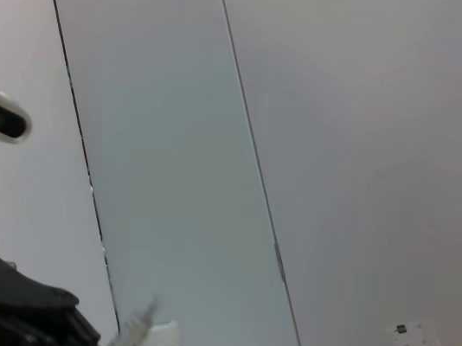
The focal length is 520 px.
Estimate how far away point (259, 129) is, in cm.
63.0
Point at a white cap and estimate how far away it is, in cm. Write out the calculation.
Pixel: (163, 340)
Endpoints: (143, 343), (179, 336)
Size in pixels = sqrt((179 - 143)^2 + (343 - 336)^2) = 37 px
Physical size ≈ 2.5 cm
Distance = focal length * physical size / size in pixels = 520 * 2.5 / 37 = 35.1 cm
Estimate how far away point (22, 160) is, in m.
0.871
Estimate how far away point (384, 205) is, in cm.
52.2
